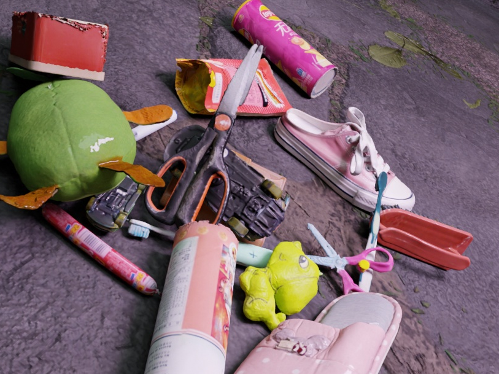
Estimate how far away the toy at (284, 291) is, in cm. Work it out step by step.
Endpoints: (243, 313), (313, 261)
Physical size ≈ 9.5 cm
Size in pixels = √((313 − 243)² + (313 − 261)²) = 87 px
Focal length ≈ 560 px
Distance = focal length × physical size ÷ size in pixels = 560 × 9.5 ÷ 87 = 61.1 cm
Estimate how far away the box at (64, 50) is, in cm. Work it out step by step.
Endpoints: (11, 36), (106, 52)
Physical size ≈ 11.5 cm
Size in pixels = √((106 − 11)² + (52 − 36)²) = 96 px
Distance = focal length × physical size ÷ size in pixels = 560 × 11.5 ÷ 96 = 67.1 cm
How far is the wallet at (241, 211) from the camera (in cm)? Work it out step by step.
Endpoints: (170, 169), (284, 217)
Physical size ≈ 15.0 cm
Size in pixels = √((284 − 170)² + (217 − 169)²) = 124 px
Distance = focal length × physical size ÷ size in pixels = 560 × 15.0 ÷ 124 = 67.7 cm
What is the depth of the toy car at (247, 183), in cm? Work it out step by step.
Endpoints: (176, 132), (278, 225)
Physical size ≈ 15.6 cm
Size in pixels = √((278 − 176)² + (225 − 132)²) = 138 px
Distance = focal length × physical size ÷ size in pixels = 560 × 15.6 ÷ 138 = 63.3 cm
